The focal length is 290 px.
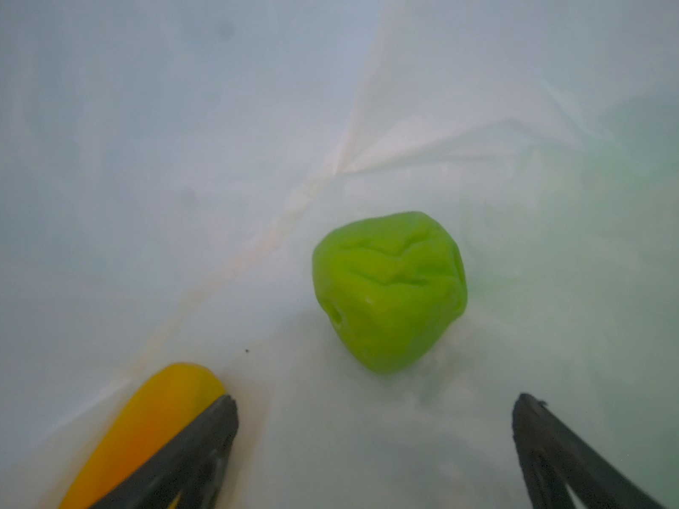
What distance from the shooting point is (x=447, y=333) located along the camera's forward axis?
6.26 inches

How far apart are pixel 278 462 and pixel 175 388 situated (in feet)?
0.214

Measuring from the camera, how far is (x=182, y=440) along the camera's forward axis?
3.09 inches

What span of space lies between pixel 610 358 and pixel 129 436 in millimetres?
241

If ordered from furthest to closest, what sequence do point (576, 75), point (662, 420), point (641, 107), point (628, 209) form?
point (576, 75), point (641, 107), point (628, 209), point (662, 420)

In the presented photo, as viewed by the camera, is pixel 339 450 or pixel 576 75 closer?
pixel 339 450

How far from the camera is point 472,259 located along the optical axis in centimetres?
17.7

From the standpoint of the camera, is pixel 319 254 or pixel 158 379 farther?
pixel 158 379

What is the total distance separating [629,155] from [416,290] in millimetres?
201

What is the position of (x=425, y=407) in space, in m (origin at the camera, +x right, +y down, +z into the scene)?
(0.045, 0.074, 0.144)

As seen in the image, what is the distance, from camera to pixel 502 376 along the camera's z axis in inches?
5.47

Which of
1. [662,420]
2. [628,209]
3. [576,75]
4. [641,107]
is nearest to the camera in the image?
[662,420]

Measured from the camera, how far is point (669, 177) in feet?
0.528

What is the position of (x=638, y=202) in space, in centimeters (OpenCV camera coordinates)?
(19.2, -3.1, 16.0)

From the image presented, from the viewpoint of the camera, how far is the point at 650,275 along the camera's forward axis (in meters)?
0.138

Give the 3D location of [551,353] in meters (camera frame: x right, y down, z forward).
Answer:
(0.110, 0.048, 0.137)

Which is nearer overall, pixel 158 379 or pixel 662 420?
pixel 662 420

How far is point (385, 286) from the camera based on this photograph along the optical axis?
0.120 meters

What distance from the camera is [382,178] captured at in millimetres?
238

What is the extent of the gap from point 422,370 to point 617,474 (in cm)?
10.1

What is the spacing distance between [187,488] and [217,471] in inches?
0.52

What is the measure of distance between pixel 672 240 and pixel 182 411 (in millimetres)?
284

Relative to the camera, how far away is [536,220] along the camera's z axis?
0.176 metres
